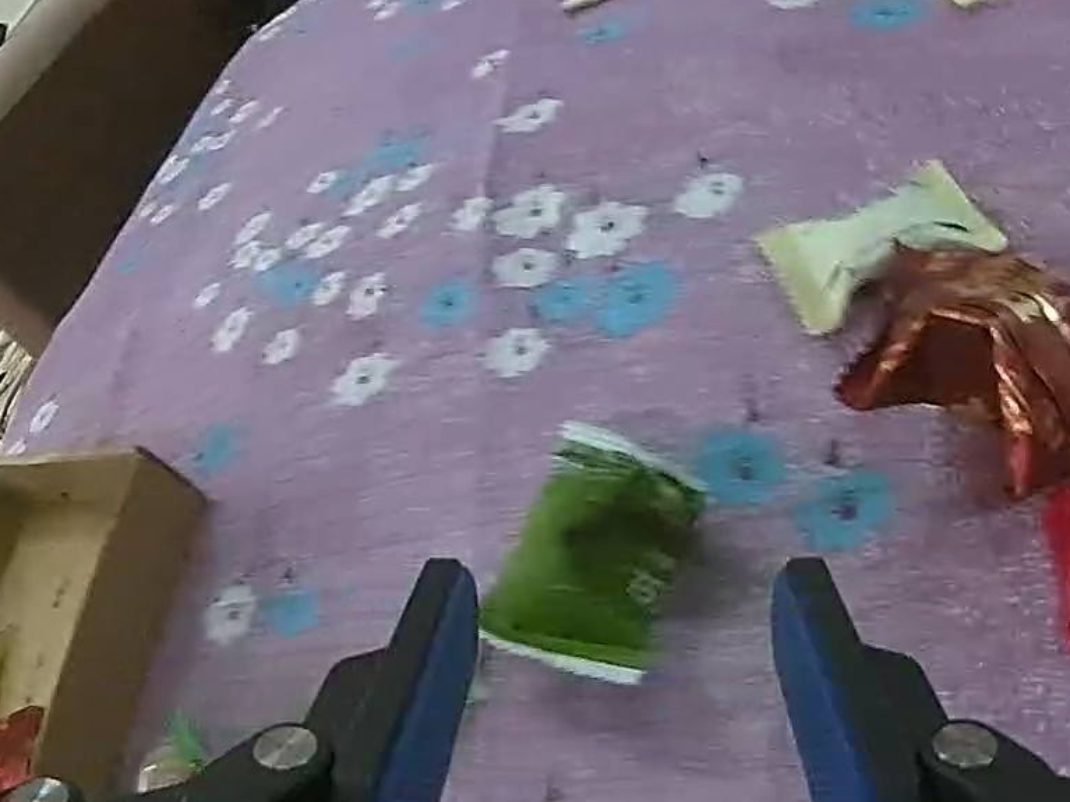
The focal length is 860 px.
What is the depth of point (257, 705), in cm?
22.9
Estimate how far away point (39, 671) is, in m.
0.292
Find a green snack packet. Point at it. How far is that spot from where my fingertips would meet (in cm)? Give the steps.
Where the fingertips would meet: pixel (633, 592), depth ≈ 12.9 cm
Green snack packet: pixel (603, 543), depth ≈ 17.8 cm
Forward = object depth - fingertip depth = 17.8 - 12.9 = 4.9 cm
Right of the fingertips ≈ -0.6 cm
Down from the fingertips ≈ 0.3 cm
Total distance = √(forward² + right² + down²) = √(4.9² + (-0.6)² + 0.3²) = 4.9 cm
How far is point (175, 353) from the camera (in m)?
0.382
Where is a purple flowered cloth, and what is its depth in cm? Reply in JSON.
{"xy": [448, 222], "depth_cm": 31.8}
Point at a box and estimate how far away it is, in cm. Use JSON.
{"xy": [69, 555], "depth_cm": 33.1}
